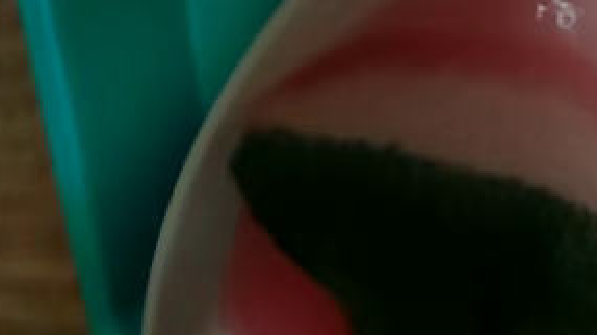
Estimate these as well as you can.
From where the picture was taken, the spot at x=421, y=15 is about 83 millimeters away.
The real-world distance between the spot at x=585, y=207 and the spot at x=261, y=80 is approximately 45 millimeters.
The image puts the spot at x=342, y=138 at a depth of 87 millimeters.
The vector from the spot at x=575, y=196 to the spot at x=342, y=138 has a length of 31 millimeters.
